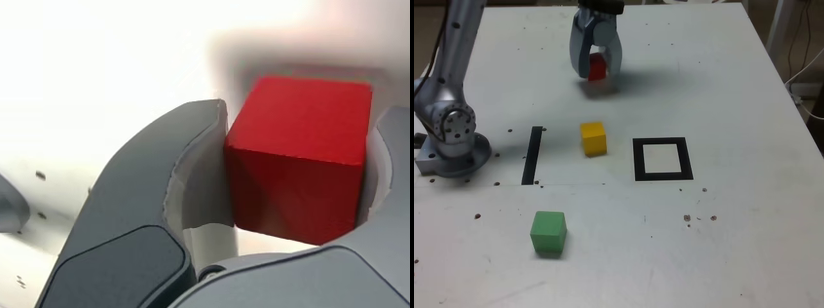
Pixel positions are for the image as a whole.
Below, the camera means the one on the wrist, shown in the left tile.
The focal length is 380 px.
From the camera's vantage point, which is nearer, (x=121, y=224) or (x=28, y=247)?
(x=121, y=224)

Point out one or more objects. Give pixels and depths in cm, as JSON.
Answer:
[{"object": "red cube", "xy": [303, 154], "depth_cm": 9.8}]

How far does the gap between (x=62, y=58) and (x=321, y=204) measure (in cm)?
15.2

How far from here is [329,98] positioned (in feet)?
0.382

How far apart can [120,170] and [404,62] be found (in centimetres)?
10.6

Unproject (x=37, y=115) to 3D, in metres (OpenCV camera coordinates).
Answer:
(-0.103, -0.024, 0.239)

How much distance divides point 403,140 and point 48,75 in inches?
7.23

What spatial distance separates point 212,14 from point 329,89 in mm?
56

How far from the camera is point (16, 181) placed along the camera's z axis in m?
0.315

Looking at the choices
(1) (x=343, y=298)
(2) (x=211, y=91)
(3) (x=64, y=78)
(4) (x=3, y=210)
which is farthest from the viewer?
(4) (x=3, y=210)

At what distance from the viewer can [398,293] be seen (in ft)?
0.177

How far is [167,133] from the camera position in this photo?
10.2cm

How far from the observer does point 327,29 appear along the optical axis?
0.437 feet

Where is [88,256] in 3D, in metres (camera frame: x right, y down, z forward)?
(-0.022, 0.019, 0.073)

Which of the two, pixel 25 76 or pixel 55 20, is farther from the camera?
pixel 25 76

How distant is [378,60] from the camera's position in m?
0.134

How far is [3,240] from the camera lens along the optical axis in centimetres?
43.2

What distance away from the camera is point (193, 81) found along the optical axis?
174mm
